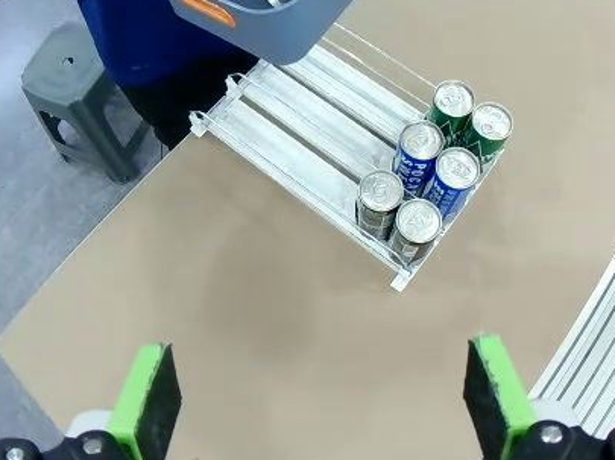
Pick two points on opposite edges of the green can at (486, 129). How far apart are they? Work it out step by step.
Physical size ≈ 5.1 cm
Opposite edges: (472, 116), (503, 145)
Size in pixels = √((503 - 472)² + (145 - 116)²) = 42 px
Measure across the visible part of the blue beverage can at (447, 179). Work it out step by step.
Physical size ≈ 4.5 cm
Opposite edges: (434, 171), (468, 192)
Size in pixels = √((468 - 434)² + (192 - 171)²) = 40 px
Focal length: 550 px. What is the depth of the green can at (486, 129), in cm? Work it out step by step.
Depth = focal length · physical size / size in pixels = 550 · 5.1 / 42 = 66.8 cm
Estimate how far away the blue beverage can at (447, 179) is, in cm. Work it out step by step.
Depth = focal length · physical size / size in pixels = 550 · 4.5 / 40 = 61.9 cm
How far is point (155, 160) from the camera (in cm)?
176.6
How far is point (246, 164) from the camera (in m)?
0.767
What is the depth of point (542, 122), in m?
0.788
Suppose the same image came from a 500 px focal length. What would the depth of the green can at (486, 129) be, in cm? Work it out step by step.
Depth = focal length · physical size / size in pixels = 500 · 5.1 / 42 = 60.7 cm
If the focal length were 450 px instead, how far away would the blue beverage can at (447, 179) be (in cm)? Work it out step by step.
Depth = focal length · physical size / size in pixels = 450 · 4.5 / 40 = 50.6 cm
